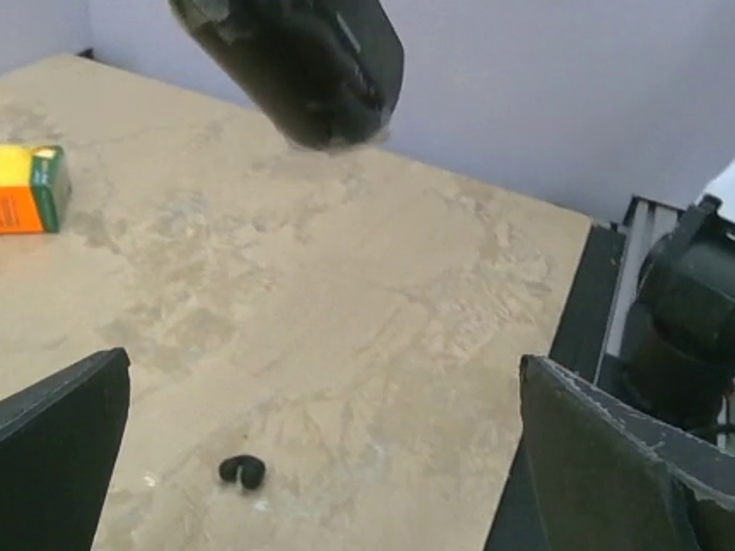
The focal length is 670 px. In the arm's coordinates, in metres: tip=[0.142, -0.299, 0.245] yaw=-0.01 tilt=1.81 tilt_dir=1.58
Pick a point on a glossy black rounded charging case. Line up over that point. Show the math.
Glossy black rounded charging case: pixel (296, 16)
Where the gripper would land: below the image
Error right in the image ≈ -0.008 m
Error up in the image ≈ 0.002 m
Image right, in the arm's axes = (cos(yaw), sin(yaw)) = (cos(-0.01), sin(-0.01)) = (1.000, -0.010)
Image up, in the arm's axes = (-sin(yaw), cos(yaw)) = (0.010, 1.000)
Move = error right * image right + error up * image up = -0.008 * (1.000, -0.010) + 0.002 * (0.010, 1.000) = (-0.008, 0.002) m
Goal = tip + move = (0.142, -0.299) + (-0.008, 0.002) = (0.134, -0.297) m
Length of the move = sqrt((-0.008)^2 + 0.002^2) = 0.008 m
Lined up to begin with (within 0.02 m)? 0.008 < 0.02, so yes
